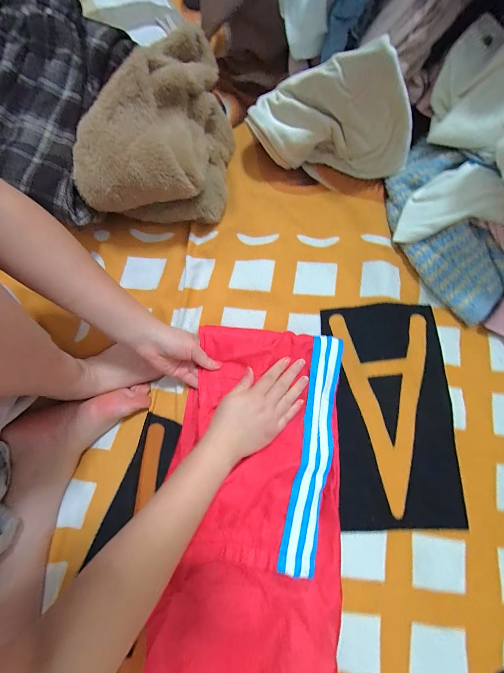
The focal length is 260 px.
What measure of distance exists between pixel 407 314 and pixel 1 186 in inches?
20.68

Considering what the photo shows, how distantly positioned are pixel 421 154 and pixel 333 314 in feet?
0.988

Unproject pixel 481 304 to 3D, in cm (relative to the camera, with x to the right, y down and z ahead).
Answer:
(34.1, -4.8, 38.9)

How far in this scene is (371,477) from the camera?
1.203 ft

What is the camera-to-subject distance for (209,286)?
0.434m

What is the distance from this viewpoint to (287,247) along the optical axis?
44.8cm

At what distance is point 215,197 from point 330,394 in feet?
1.155

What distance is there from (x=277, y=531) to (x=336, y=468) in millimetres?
107

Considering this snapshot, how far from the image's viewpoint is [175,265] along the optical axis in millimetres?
439

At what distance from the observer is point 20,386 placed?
288 millimetres

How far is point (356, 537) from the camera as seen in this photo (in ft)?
1.137

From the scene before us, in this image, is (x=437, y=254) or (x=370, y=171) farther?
(x=370, y=171)

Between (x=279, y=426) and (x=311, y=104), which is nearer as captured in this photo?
(x=279, y=426)

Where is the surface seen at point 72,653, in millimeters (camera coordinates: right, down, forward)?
(-128, 227, 187)

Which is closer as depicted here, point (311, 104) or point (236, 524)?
point (236, 524)

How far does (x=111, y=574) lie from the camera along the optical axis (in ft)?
0.726

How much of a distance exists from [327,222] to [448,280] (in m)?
0.213

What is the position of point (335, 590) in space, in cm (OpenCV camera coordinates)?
(10.1, 30.7, 31.6)

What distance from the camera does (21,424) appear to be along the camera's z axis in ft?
1.228

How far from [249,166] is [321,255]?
8.85 inches

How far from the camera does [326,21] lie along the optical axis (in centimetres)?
38.0
